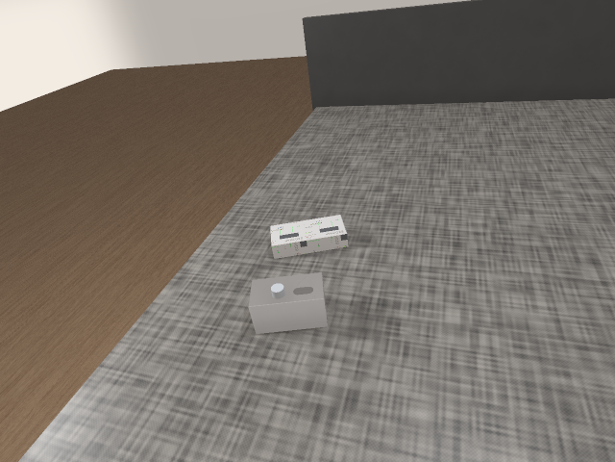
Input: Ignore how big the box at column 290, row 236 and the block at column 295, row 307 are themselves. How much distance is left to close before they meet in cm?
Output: 9 centimetres
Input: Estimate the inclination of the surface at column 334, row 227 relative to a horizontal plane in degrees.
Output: 0 degrees
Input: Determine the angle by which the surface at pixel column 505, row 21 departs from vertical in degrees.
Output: 0 degrees
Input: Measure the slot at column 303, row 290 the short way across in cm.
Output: 1 centimetre
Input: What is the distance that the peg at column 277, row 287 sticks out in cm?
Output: 1 centimetre
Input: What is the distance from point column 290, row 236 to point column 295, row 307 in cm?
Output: 15 centimetres
